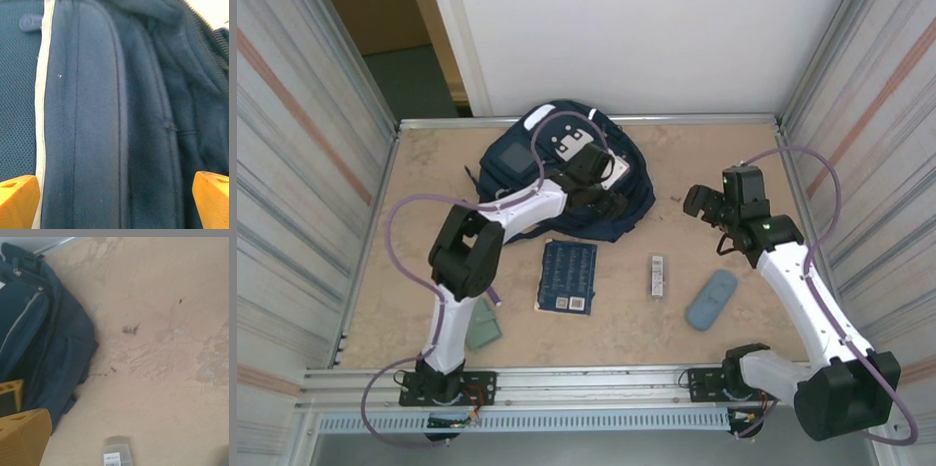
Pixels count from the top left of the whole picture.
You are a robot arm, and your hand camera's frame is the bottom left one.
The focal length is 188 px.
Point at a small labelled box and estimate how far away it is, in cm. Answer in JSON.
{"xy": [117, 458], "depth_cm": 25.5}
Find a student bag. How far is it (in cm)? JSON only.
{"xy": [34, 337], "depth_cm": 30.0}
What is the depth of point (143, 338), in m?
0.318
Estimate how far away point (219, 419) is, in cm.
25.4
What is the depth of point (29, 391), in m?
0.276
